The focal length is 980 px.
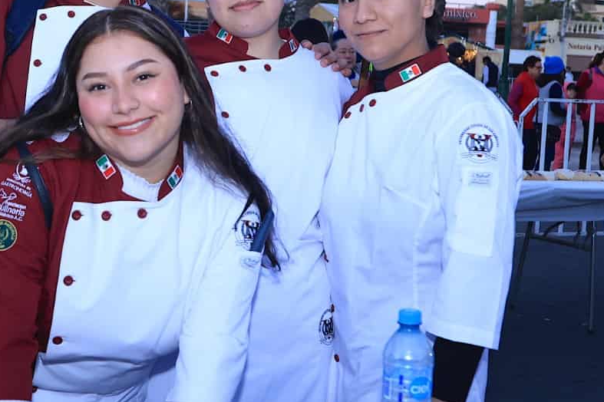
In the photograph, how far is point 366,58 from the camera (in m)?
2.51

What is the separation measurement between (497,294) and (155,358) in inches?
30.0

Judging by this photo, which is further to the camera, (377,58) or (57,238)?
(377,58)

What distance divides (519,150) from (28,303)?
125cm

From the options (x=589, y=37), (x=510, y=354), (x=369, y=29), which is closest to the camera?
(x=369, y=29)

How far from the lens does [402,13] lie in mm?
2423

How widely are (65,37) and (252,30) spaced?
494 millimetres

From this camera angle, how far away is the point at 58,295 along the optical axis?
186cm

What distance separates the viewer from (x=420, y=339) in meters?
1.92

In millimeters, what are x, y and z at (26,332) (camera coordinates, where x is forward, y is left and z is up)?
(1806, 519, -249)

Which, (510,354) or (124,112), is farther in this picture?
(510,354)

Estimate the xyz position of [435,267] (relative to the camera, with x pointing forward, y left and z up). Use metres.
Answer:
(2.37, -0.31, -0.16)

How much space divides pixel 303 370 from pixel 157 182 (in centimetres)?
71

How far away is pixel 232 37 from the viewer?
8.24ft

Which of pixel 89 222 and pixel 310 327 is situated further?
pixel 310 327

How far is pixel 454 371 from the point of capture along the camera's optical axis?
7.35 ft

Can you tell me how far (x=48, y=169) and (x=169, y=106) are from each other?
0.27 meters

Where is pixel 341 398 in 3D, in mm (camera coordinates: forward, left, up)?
(2493, -97, -495)

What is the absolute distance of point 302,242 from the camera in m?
2.43

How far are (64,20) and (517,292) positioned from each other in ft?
16.4

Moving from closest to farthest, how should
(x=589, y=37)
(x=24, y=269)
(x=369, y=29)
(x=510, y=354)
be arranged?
(x=24, y=269), (x=369, y=29), (x=510, y=354), (x=589, y=37)

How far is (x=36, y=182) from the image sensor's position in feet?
6.01

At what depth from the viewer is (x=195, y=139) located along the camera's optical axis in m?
2.07
